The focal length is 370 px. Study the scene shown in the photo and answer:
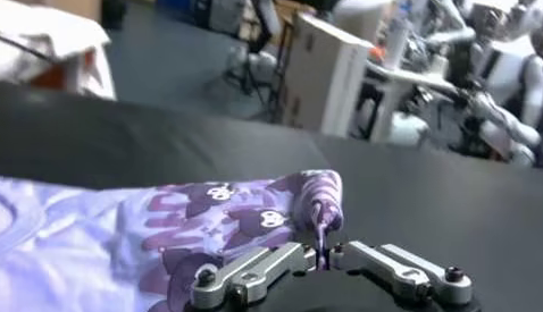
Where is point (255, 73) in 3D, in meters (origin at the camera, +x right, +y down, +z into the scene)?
(-0.159, -0.830, 3.757)

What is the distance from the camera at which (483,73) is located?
1.98m

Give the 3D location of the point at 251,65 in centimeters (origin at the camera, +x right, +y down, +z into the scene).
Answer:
(-18.9, -89.3, 368.9)

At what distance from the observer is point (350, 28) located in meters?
2.67

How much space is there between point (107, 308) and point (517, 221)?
528 millimetres

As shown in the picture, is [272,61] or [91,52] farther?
[272,61]

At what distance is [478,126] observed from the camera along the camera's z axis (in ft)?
6.86

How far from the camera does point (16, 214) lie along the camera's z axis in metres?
0.31

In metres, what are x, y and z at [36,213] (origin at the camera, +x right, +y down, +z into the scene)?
(-0.188, 0.047, 0.318)

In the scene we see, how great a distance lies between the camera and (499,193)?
588 mm

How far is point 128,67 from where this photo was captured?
351.7 centimetres

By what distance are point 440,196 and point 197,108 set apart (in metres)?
2.61

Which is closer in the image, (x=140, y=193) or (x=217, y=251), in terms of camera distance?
(x=217, y=251)

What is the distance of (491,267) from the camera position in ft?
1.30

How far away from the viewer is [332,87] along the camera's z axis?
1363 mm

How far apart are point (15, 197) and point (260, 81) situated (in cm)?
353.1

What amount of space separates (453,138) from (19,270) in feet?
12.81

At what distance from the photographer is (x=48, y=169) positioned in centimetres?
39.5

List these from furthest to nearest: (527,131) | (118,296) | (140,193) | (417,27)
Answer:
(417,27) → (527,131) → (140,193) → (118,296)

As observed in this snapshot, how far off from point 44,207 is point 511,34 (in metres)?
2.25

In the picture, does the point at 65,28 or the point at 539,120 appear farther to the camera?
the point at 539,120

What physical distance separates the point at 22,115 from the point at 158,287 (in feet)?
1.13

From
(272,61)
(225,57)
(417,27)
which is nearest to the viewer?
(417,27)
